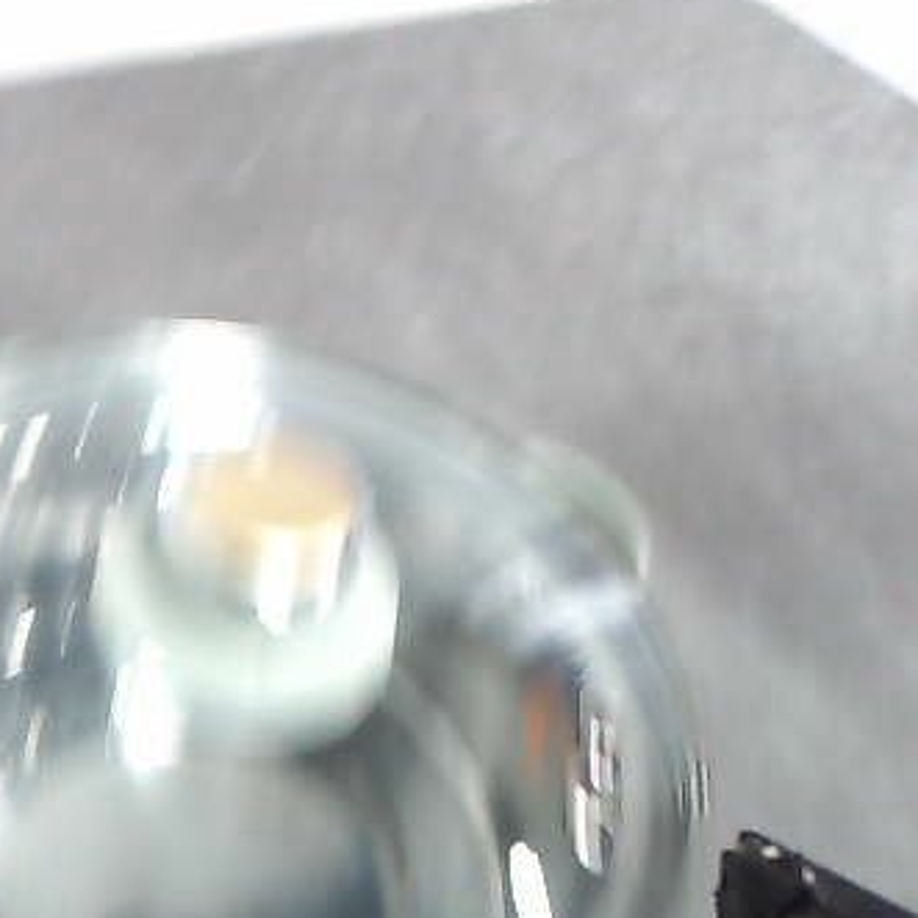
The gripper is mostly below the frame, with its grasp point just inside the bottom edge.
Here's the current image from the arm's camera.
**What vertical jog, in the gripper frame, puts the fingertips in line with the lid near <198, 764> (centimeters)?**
13.0 centimeters down

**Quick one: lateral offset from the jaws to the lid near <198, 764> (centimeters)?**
3.7 centimeters to the left

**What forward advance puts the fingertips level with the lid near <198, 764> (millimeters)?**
~284 millimeters

